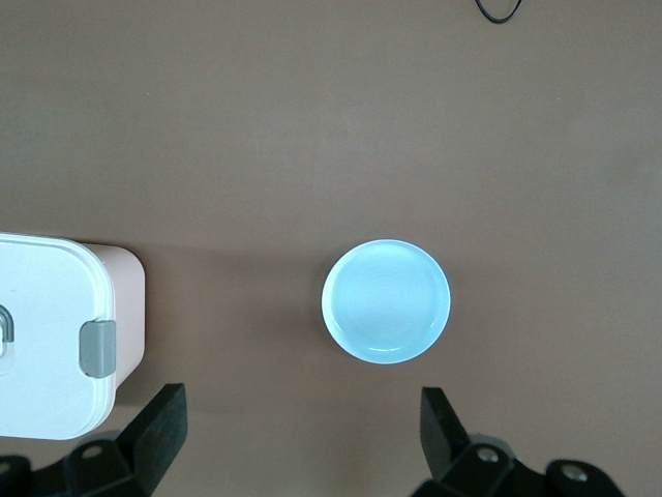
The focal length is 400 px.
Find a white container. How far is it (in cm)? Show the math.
Location: (72, 297)
Edge pixels: (72, 241), (72, 437)
Apparent size = 437 - 241 = 196 px
Actual size ~ 23.0 cm
Depth = focal length * actual size / apparent size = 400 * 23.0 / 196 = 46.9 cm
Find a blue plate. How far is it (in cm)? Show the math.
Location: (387, 292)
Edge pixels: (322, 302), (449, 302)
Apparent size = 449 - 322 = 127 px
Actual size ~ 18.2 cm
Depth = focal length * actual size / apparent size = 400 * 18.2 / 127 = 57.3 cm
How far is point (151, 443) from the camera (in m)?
0.12
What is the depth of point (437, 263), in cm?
58.5
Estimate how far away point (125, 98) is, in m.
0.56
